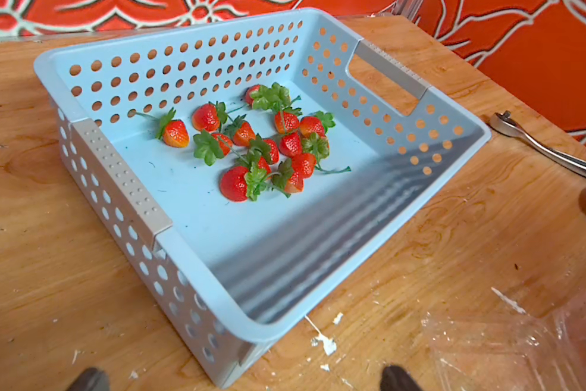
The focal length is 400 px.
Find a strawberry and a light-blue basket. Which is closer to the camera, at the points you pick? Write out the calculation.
Strawberry: pixel (243, 181), depth ≈ 31.5 cm
Light-blue basket: pixel (235, 266), depth ≈ 27.6 cm
Depths: 27.6 < 31.5
Answer: light-blue basket
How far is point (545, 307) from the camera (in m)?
0.328
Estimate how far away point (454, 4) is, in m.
0.728
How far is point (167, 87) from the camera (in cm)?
34.0
